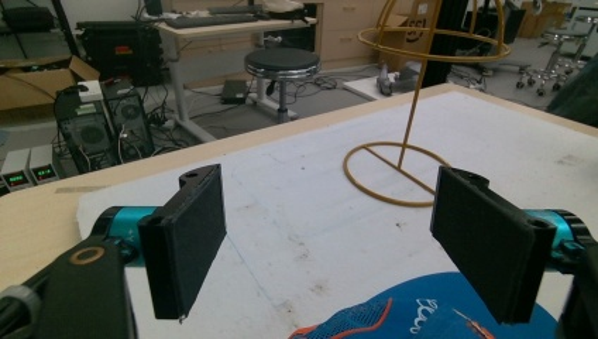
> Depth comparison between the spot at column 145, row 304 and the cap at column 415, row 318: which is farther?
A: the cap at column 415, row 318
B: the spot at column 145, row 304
B
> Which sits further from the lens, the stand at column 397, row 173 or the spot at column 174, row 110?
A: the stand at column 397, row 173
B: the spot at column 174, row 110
B
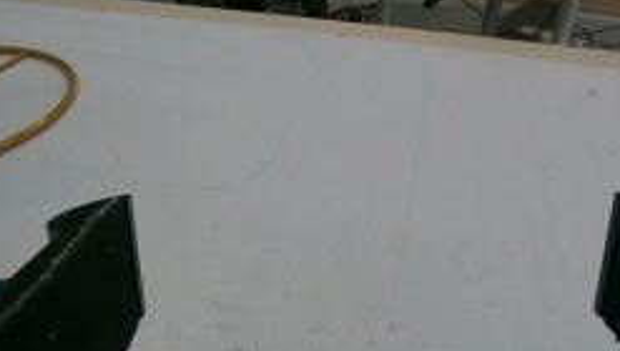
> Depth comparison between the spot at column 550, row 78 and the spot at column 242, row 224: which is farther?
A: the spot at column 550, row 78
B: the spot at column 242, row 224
A
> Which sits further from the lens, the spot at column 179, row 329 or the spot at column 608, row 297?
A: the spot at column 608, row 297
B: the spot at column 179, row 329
B
